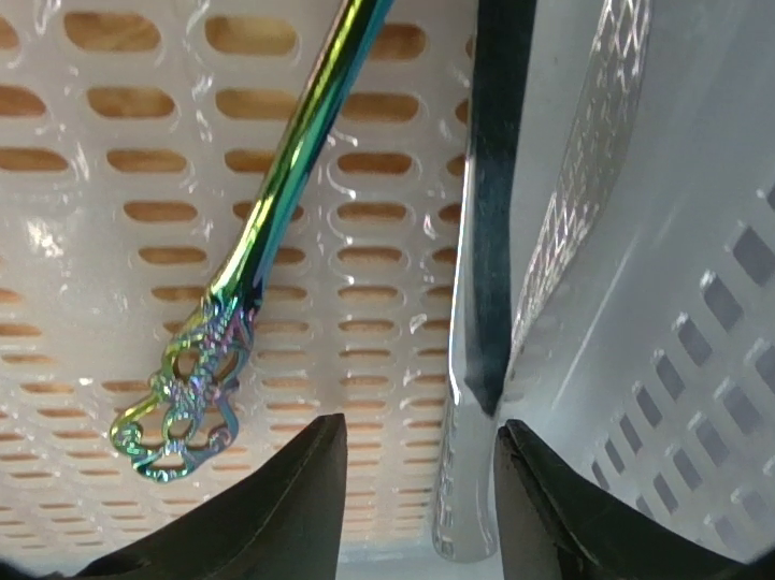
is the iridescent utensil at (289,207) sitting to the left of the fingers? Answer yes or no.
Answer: Yes.
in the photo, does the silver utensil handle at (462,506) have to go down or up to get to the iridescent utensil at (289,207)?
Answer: up
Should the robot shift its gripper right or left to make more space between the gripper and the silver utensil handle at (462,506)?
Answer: left
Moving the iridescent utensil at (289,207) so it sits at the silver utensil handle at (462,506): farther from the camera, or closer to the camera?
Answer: farther
